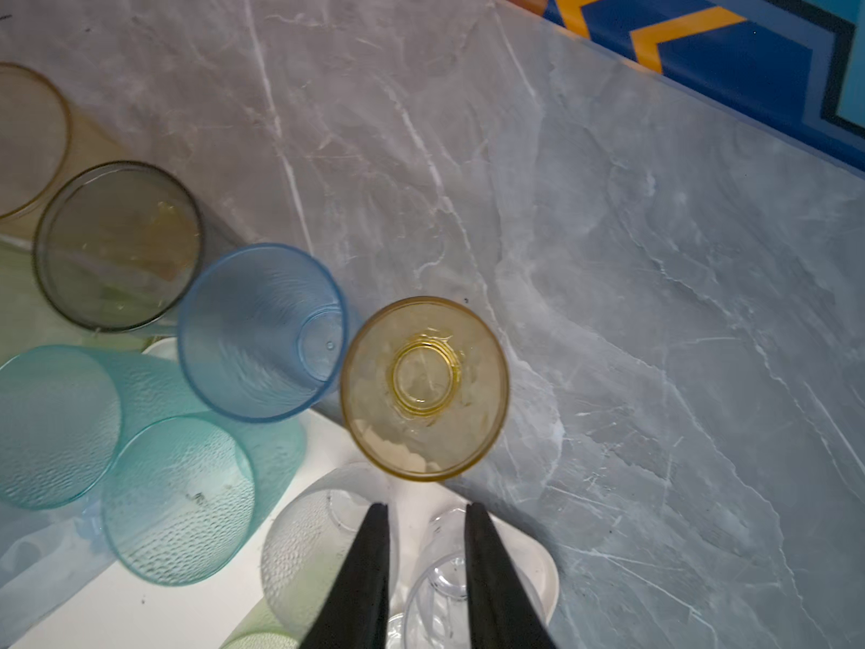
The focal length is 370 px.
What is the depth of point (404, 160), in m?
0.341
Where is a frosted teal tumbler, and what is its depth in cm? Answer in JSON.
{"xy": [198, 478], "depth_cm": 19.0}
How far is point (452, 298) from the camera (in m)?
0.326
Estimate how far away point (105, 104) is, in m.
0.338
